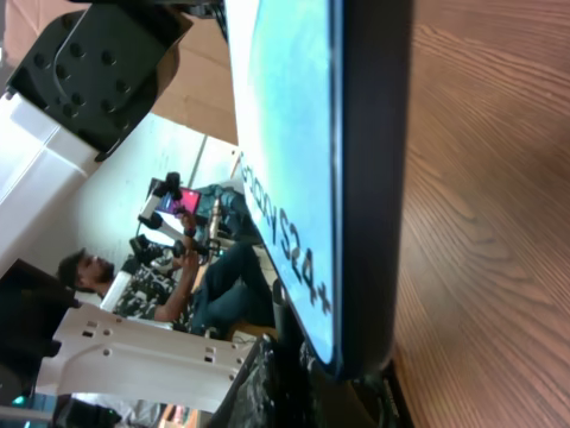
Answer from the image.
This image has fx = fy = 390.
What's the z-distance of the surface at (548, 307) from the camera? A rough figure will do. Spell it out.
thirty-one centimetres

Estimate the true distance between the surface at (519, 411) and the surface at (121, 363). A rough figure will do. Spell it out.
thirty-four centimetres

Tell me the distance from the viewpoint to the surface at (519, 411). A rough figure will do. Spell it out.
thirty centimetres

